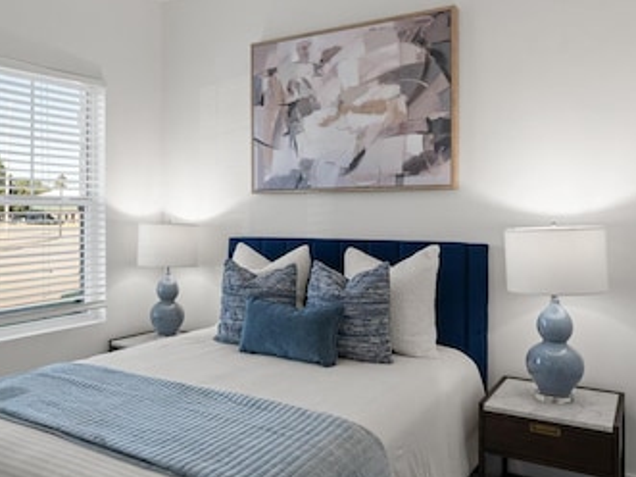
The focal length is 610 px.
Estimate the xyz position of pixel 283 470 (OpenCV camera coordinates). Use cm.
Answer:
(-10, 63, 169)

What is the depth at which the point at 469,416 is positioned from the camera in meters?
2.91

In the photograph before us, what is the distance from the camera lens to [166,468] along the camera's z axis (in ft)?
5.36

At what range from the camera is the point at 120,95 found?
3.87 m

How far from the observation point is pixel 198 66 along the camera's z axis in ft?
13.3

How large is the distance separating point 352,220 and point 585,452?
1.60 m

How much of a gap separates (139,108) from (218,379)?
7.54ft

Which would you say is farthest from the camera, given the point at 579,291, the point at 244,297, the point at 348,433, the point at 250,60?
the point at 250,60

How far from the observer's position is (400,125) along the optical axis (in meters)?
3.43

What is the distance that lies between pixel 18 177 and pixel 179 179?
1194 mm

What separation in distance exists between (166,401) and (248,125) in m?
2.18

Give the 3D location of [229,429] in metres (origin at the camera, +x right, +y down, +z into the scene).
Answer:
(-0.29, 0.60, 1.93)

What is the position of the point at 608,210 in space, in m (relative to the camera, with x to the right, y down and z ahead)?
(1.30, -0.14, 3.05)

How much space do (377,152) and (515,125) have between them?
705 mm

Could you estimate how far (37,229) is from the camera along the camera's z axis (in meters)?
3.38

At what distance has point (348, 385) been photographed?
249 centimetres

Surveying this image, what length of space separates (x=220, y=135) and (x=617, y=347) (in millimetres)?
2502

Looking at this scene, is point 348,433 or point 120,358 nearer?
point 348,433

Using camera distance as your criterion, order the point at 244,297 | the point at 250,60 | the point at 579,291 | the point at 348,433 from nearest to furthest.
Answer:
the point at 348,433, the point at 579,291, the point at 244,297, the point at 250,60

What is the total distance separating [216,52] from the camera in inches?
157

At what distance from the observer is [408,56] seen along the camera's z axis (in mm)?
3377

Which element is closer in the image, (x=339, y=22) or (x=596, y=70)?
(x=596, y=70)

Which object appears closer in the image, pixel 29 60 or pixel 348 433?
pixel 348 433
